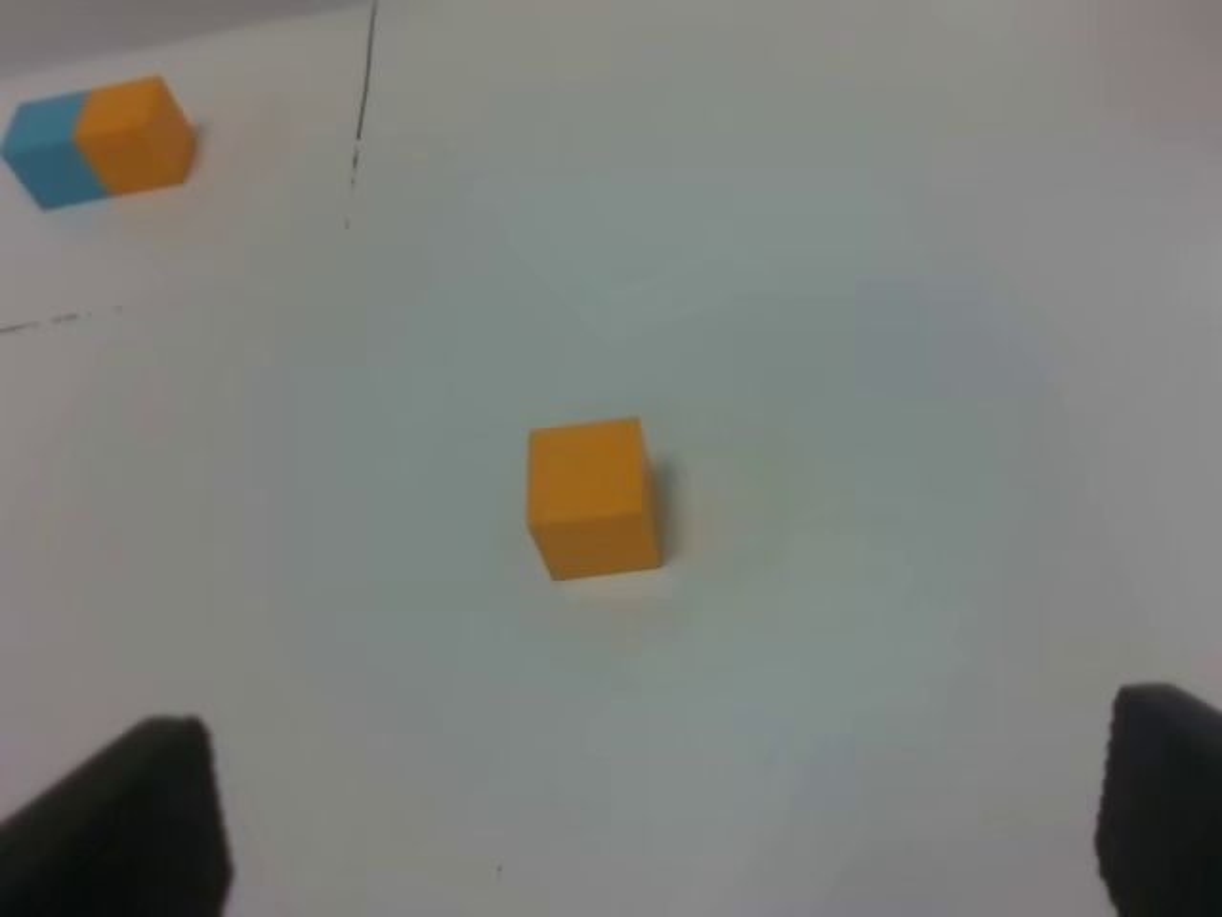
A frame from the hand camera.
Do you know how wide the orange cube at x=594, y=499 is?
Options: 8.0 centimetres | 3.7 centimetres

3.7 centimetres

